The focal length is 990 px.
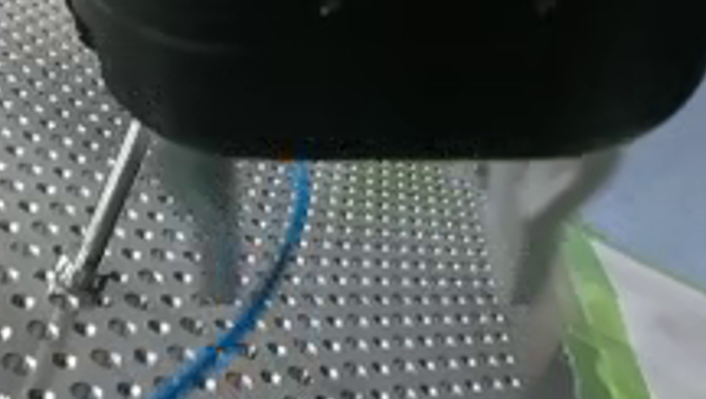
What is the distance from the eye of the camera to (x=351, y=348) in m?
0.368

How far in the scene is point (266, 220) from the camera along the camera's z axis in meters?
0.438

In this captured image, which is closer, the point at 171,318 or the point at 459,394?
the point at 171,318

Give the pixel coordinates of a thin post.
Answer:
[106,207]

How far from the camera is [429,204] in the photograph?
57.3 centimetres

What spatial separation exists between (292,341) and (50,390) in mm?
107

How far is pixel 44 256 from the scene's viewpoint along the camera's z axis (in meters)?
0.322

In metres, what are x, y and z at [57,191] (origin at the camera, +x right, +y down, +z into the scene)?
(-0.112, -0.003, 0.370)

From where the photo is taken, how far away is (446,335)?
0.420 m

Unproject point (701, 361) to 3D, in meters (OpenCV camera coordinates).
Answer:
(0.192, 0.090, 0.559)

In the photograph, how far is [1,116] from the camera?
1.335ft

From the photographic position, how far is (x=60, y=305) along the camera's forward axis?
0.302 metres

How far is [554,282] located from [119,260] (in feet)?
0.937

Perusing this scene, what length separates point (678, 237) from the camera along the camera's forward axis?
892 mm

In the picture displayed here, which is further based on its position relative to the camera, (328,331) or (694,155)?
(694,155)

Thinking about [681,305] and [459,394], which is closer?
[459,394]

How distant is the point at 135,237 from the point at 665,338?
0.327 metres

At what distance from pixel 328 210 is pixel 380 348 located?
123mm
